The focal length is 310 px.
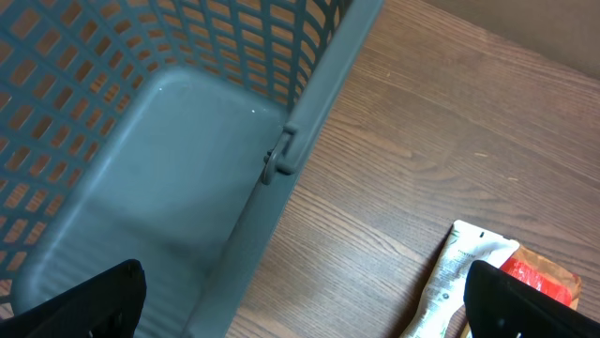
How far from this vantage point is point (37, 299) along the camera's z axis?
34.7 cm

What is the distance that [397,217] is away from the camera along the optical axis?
40.9cm

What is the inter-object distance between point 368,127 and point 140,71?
1.056 feet

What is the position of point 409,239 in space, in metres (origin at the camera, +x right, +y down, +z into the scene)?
(0.142, 0.092, 0.402)

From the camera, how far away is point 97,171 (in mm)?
388

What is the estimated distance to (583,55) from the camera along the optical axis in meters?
0.463

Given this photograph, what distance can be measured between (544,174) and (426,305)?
10.44 inches

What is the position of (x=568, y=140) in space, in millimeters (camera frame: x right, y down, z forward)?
(392, -44, 442)

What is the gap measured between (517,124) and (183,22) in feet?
1.568

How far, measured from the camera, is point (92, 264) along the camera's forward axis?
1.188 ft

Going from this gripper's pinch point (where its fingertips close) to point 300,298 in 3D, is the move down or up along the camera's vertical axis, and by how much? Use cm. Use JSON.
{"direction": "down", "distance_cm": 12.6}

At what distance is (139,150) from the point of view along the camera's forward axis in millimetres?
401

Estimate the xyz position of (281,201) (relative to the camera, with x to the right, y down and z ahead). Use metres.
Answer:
(-0.009, 0.014, 0.139)

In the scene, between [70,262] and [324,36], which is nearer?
[324,36]

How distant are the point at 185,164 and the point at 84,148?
0.116 m

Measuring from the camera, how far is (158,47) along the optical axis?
0.391 meters

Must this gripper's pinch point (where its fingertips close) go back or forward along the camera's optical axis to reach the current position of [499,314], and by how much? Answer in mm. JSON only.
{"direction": "back", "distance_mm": 18}

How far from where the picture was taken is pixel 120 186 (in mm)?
388

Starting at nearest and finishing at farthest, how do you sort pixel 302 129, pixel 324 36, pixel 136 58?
pixel 302 129 → pixel 324 36 → pixel 136 58

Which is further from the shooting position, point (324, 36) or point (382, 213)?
point (382, 213)

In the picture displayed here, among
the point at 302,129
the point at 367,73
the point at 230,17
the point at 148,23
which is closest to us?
the point at 302,129

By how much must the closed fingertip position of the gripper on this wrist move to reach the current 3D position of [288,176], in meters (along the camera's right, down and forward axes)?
(-0.005, -0.031, 0.045)

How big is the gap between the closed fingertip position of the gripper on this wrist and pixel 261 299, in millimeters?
317

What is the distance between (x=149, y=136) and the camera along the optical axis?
1.333 ft

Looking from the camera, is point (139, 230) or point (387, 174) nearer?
point (139, 230)

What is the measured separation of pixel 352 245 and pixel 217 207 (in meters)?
0.181

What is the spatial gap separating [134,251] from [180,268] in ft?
0.201
